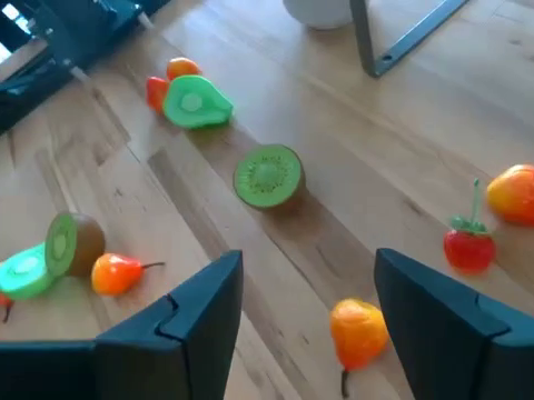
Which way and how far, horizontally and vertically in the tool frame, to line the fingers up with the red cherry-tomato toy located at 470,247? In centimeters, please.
right: 9.2, down: 3.7
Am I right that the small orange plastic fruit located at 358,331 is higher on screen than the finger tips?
no
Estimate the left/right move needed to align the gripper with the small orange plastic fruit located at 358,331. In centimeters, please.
right: 2.9
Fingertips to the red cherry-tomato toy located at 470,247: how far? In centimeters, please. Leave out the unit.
12.6
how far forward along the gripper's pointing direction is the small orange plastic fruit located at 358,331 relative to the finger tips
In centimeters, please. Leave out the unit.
5.4
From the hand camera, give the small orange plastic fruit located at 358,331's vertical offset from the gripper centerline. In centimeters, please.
down: 7.3
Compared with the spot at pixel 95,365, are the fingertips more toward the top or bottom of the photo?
top
